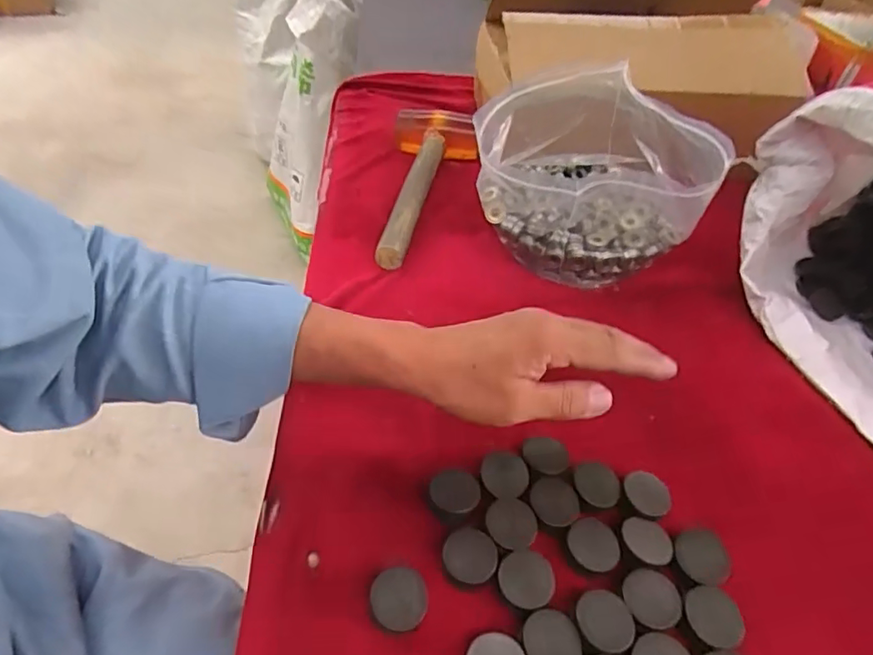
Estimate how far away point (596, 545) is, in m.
0.352
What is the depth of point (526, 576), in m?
0.330
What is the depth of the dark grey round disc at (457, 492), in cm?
36.7
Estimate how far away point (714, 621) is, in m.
0.317
